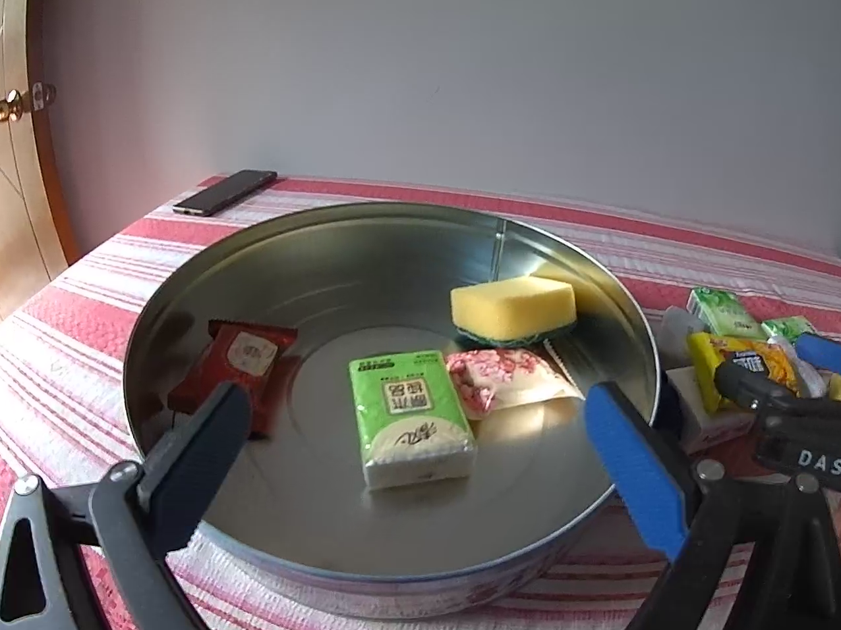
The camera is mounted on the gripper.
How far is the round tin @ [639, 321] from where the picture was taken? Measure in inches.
The distance between the camera and the round tin @ [639, 321] comes out to 7.2 inches.
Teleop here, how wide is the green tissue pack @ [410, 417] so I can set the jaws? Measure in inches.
Measured across, the green tissue pack @ [410, 417] comes to 1.9 inches.
